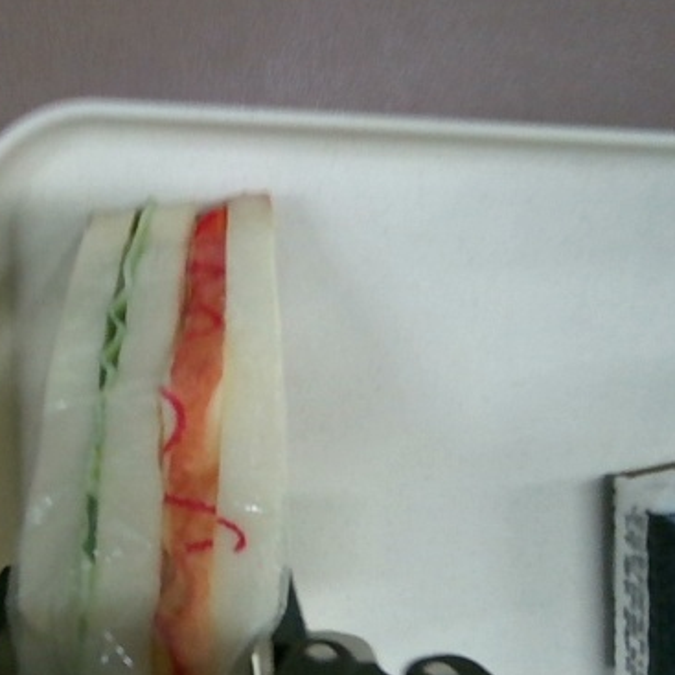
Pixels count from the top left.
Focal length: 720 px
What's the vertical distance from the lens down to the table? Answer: Approximately 18.9 centimeters.
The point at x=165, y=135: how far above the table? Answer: Approximately 0.0 centimeters.
